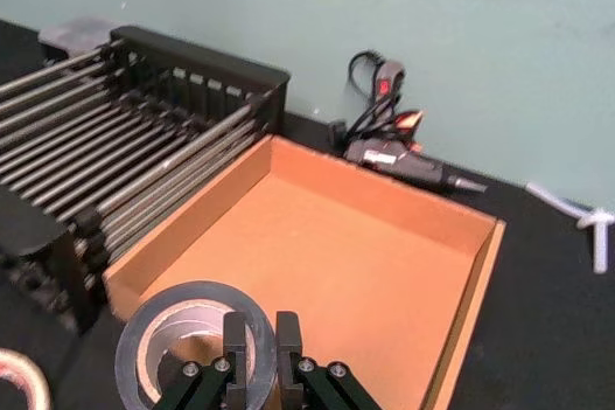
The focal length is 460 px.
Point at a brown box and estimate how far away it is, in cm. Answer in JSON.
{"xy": [379, 263], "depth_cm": 35.1}
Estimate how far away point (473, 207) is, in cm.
40.6
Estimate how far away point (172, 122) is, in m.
0.484
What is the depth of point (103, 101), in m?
0.508
